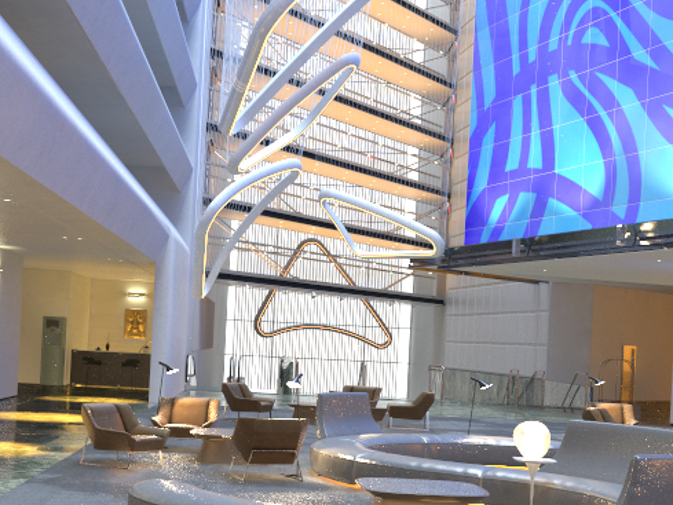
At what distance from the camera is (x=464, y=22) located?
58.5m

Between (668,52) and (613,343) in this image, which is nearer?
(668,52)

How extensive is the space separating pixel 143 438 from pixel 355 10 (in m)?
14.1

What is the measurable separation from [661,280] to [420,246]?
2071cm

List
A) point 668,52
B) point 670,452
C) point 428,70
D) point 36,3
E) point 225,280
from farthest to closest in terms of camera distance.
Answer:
point 428,70, point 225,280, point 668,52, point 36,3, point 670,452

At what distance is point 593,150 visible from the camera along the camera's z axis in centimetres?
3314

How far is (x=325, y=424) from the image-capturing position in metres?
16.6

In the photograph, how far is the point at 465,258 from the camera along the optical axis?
37.5 metres

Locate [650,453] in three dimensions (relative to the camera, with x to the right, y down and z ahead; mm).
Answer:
(3151, 2026, 12350)

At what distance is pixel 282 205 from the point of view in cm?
4667

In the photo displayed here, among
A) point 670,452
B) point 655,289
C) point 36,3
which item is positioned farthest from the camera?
point 655,289

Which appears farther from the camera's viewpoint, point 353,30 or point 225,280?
point 353,30

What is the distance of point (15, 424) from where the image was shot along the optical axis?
20.8 metres

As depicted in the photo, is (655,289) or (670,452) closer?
(670,452)

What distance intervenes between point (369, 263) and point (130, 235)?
29.3 meters

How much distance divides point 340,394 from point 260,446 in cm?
297

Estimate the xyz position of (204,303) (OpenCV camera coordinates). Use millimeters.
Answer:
(-4975, 1919, 45690)

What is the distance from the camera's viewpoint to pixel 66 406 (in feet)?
86.5

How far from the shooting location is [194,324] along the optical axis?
132 feet

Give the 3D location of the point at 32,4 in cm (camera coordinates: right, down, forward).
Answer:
(-475, -386, 1912)

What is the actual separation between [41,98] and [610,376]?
35850mm

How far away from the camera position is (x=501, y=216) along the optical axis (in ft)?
124

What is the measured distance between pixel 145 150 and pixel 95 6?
53.7 ft
